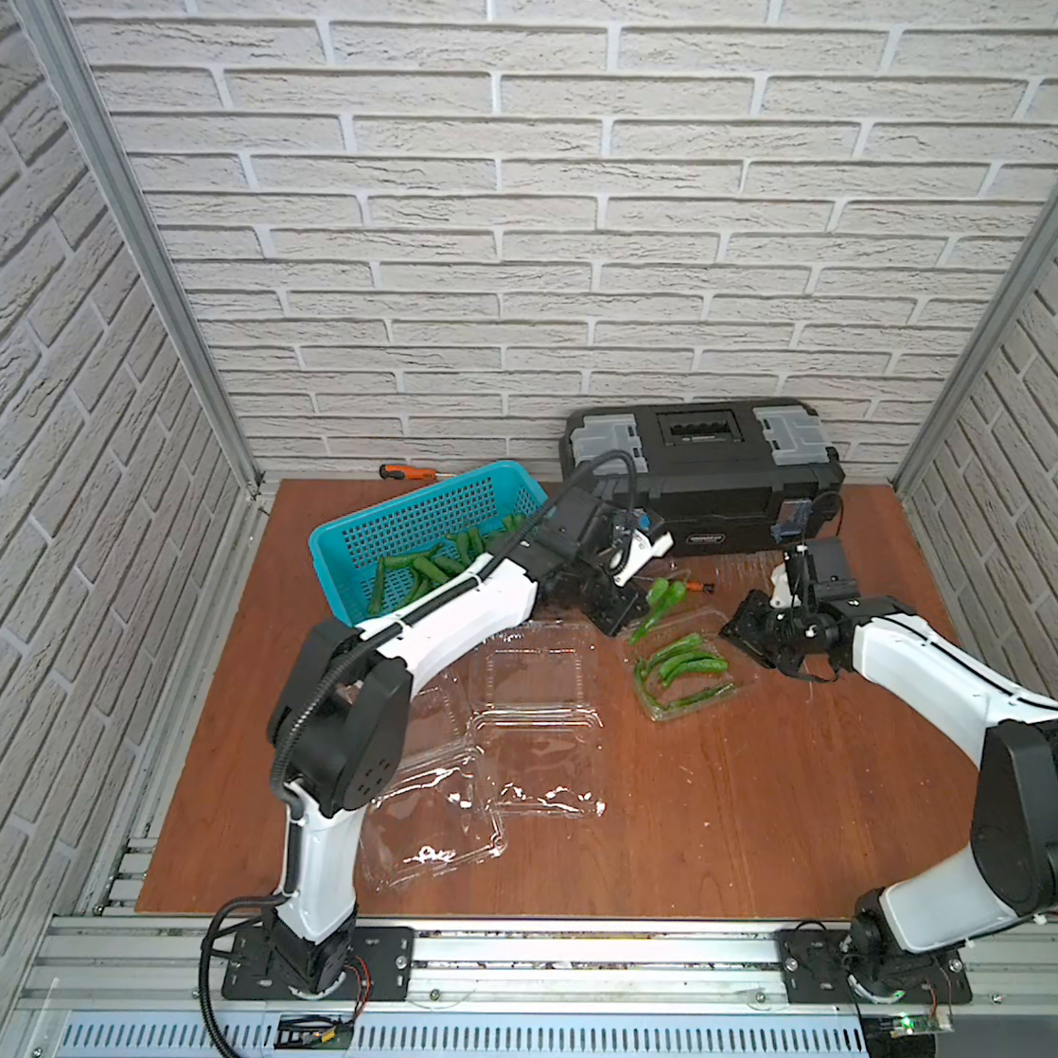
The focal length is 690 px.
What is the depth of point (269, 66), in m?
0.78
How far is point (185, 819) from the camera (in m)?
0.86
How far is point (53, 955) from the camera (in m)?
0.78
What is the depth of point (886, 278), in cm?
98.1
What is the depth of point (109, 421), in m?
0.87
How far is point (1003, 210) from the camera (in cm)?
90.3
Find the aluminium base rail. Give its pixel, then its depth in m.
(475, 994), 0.743 m
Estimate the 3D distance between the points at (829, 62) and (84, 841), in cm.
126.3
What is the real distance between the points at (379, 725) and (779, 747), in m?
0.63
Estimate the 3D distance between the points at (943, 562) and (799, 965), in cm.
71.8
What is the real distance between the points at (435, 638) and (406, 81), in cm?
65.2
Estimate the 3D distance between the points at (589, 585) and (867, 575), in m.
0.59
